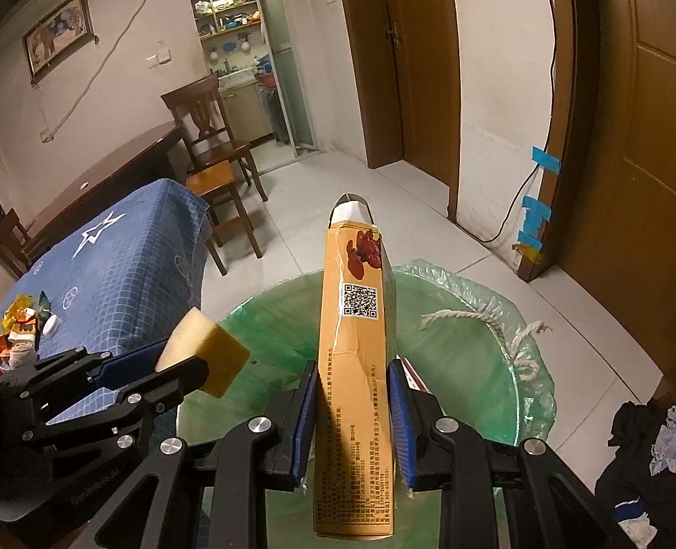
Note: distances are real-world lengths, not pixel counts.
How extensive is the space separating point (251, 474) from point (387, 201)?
1.811 meters

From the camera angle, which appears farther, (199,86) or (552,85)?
(199,86)

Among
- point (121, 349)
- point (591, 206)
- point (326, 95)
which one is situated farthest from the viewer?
point (326, 95)

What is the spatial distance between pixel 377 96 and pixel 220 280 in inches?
60.41

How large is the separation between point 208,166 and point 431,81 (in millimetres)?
1490

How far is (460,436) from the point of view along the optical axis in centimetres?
6.7

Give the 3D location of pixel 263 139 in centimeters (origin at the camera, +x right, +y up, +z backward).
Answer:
(-83.2, 149.0, -297.6)

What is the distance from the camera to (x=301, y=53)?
6.126 ft

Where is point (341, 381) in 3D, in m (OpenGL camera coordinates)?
(0.001, -0.039, -0.106)

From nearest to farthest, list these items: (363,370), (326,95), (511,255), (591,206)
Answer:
(363,370) → (591,206) → (511,255) → (326,95)

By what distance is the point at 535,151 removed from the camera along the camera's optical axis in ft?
2.621

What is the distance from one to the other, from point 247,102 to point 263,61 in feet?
1.714

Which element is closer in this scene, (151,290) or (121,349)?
(121,349)

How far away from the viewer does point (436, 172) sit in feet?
6.013

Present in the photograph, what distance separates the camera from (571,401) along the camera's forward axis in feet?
2.476

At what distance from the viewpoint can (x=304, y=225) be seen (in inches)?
68.77

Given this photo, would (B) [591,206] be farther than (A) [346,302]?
Yes

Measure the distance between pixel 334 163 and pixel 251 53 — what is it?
2.125 meters

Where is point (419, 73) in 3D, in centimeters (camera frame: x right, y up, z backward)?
(46.7, 122.6, -144.8)

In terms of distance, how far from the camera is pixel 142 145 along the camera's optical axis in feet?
3.709

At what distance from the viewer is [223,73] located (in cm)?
259.0

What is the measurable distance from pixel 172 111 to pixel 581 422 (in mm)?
2865

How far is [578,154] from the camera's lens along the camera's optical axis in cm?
72.6
